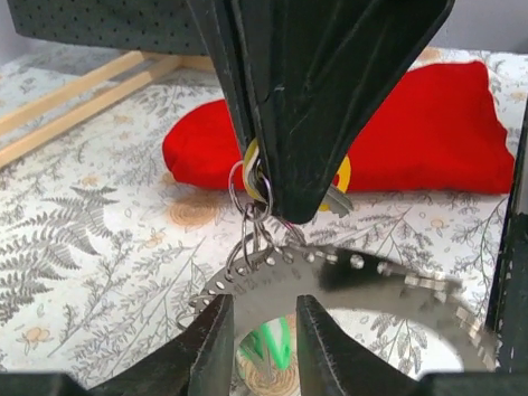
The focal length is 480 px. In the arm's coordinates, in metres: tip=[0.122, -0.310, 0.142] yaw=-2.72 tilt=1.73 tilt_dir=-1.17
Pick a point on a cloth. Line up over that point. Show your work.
Cloth: pixel (427, 147)
Going straight down, the gripper lands at: (268, 305)
Gap right in the picture ~ 0.112 m
Gap up in the picture ~ 0.221 m
Picture right, in the arm's axes = (cos(yaw), sin(yaw)) = (cos(-2.72), sin(-2.72)) = (-0.912, -0.409)
Picture up, in the arm's axes = (-sin(yaw), cos(yaw)) = (0.409, -0.912)
Move = gap right * picture right + gap up * picture up = 0.112 * (-0.912, -0.409) + 0.221 * (0.409, -0.912) = (-0.012, -0.247) m
New position = tip + move = (0.122, -0.310) + (-0.012, -0.247) = (0.110, -0.557) m
Length of the move = sqrt((-0.012)**2 + (-0.247)**2) = 0.247 m
Lined up before the move (within 0.02 m)? 0.247 >= 0.02, so no
